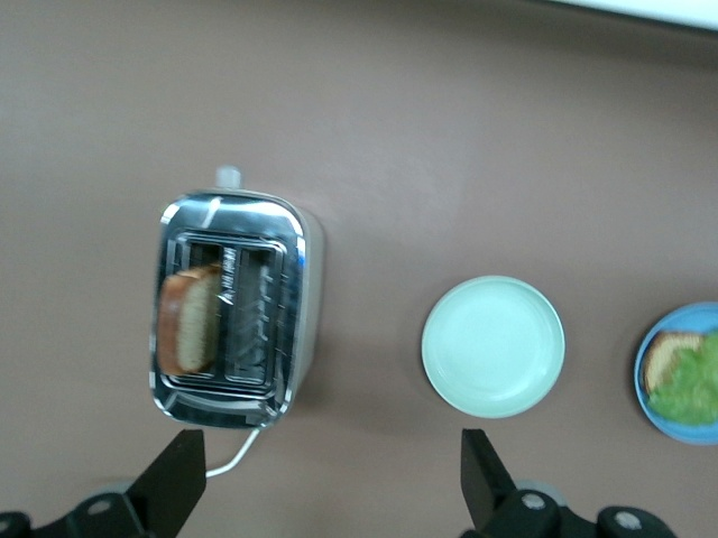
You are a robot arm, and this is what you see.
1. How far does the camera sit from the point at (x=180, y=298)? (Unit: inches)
15.7 inches
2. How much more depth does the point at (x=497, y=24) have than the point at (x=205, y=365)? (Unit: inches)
5.3 inches
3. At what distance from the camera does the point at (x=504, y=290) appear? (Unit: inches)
23.9 inches
